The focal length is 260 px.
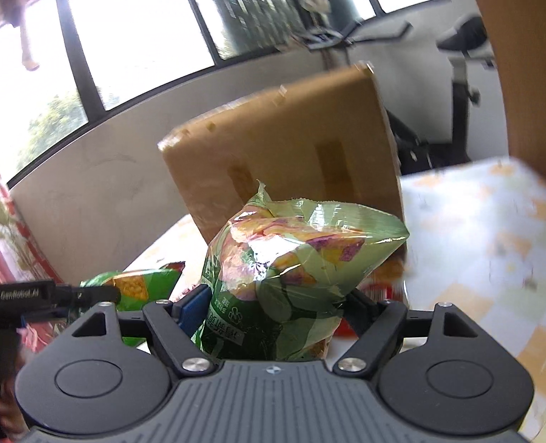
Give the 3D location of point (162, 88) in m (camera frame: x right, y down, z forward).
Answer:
(-0.581, -0.706, 1.191)

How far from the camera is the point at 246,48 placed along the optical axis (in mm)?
1375

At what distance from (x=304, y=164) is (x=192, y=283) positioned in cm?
27.8

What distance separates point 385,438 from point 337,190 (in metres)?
0.258

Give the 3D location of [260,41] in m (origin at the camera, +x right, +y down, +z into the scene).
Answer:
(-0.082, -1.144, 1.407)

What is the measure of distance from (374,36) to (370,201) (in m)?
1.274

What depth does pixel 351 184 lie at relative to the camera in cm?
26.7

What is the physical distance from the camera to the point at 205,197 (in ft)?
1.144

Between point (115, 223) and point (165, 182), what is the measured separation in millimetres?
321

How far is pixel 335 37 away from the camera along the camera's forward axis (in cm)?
102.4

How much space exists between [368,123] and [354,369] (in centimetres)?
22.7

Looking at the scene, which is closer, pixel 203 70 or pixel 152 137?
pixel 152 137

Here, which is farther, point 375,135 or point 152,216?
point 152,216

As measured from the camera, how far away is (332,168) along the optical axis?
0.868ft

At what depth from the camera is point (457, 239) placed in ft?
0.899

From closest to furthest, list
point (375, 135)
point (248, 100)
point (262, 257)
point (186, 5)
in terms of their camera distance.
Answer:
point (262, 257) < point (375, 135) < point (248, 100) < point (186, 5)

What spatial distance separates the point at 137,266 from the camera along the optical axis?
0.582 meters

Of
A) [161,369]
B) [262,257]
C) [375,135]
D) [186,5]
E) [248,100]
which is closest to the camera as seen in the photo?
[161,369]

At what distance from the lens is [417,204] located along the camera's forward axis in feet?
1.251

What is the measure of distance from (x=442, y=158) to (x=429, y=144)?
3.01 inches

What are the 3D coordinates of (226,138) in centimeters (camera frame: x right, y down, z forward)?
(-5.1, -9.3, 28.2)

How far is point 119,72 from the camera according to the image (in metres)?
1.082

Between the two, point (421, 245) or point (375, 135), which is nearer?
point (375, 135)
